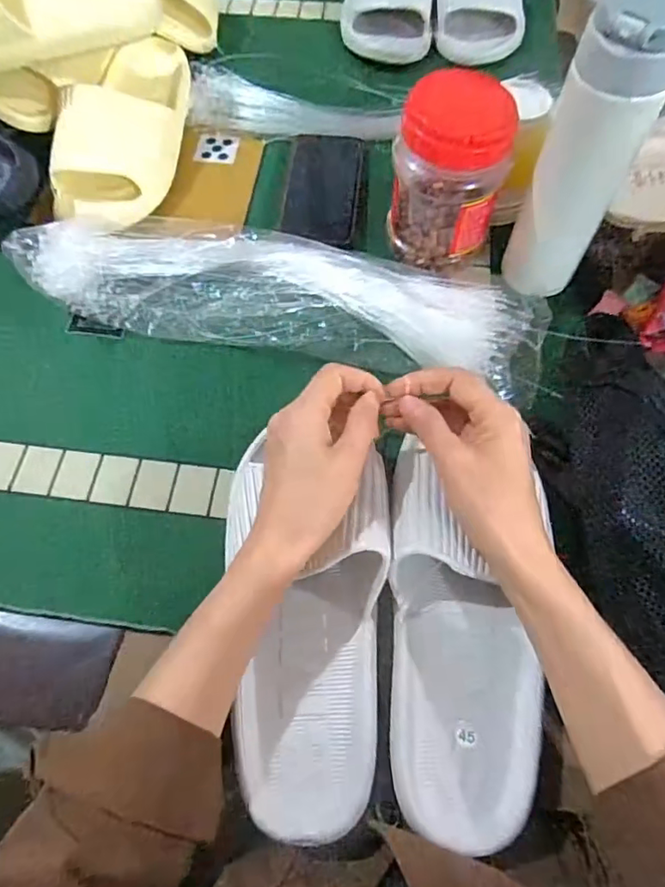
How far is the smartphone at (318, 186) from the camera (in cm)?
53.8
